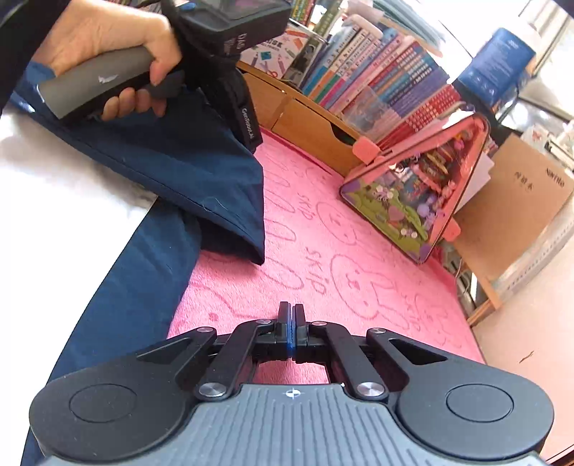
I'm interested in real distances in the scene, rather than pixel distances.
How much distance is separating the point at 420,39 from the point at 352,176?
1.125 ft

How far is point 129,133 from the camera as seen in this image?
160 millimetres

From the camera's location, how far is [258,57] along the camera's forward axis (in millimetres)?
356

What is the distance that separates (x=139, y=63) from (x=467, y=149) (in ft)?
1.316

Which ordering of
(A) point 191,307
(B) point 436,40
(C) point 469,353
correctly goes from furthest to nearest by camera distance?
1. (B) point 436,40
2. (C) point 469,353
3. (A) point 191,307

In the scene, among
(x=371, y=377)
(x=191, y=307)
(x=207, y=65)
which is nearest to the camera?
(x=371, y=377)

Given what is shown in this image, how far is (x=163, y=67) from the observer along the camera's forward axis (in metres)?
0.138

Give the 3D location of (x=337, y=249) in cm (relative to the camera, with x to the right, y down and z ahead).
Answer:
(4.6, 0.3, 28.7)

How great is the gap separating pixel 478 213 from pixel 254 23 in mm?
491

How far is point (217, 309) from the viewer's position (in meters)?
0.150

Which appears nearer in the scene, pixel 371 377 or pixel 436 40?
pixel 371 377

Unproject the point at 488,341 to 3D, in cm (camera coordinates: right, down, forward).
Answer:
(33.8, 16.3, 35.9)

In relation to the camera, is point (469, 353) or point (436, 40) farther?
point (436, 40)

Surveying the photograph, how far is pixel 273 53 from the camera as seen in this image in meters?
0.355

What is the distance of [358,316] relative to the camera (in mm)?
227

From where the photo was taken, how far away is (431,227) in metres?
0.386

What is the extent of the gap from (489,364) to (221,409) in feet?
1.564

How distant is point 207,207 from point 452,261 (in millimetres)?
494

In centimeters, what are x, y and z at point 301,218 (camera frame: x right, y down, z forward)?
(0.8, -3.0, 28.9)

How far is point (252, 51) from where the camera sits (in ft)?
1.139

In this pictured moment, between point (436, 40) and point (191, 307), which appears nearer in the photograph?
point (191, 307)

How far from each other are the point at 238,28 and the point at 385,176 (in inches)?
12.03

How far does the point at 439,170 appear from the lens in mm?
355
